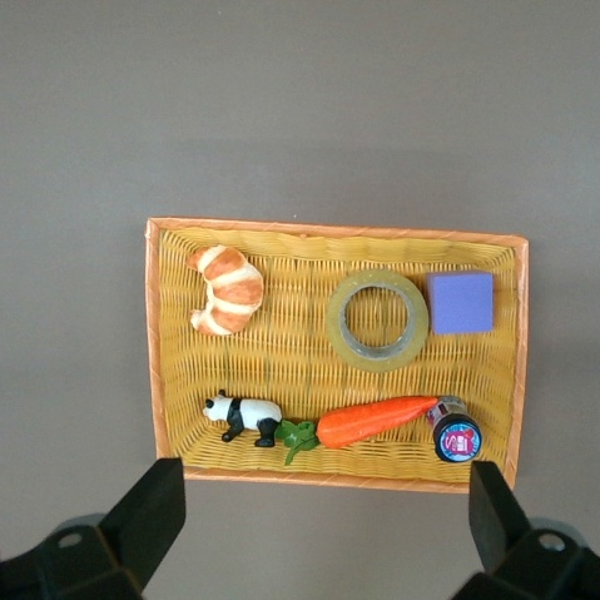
In the image, the basket at (282, 360) is, relative to the tape, on the left.
The purple cube at (460, 294), when compared with the basket at (282, 360) in the photo, sits on the right.
The vertical direction in the image that takes the gripper toward the purple cube at (460, 294) is up.
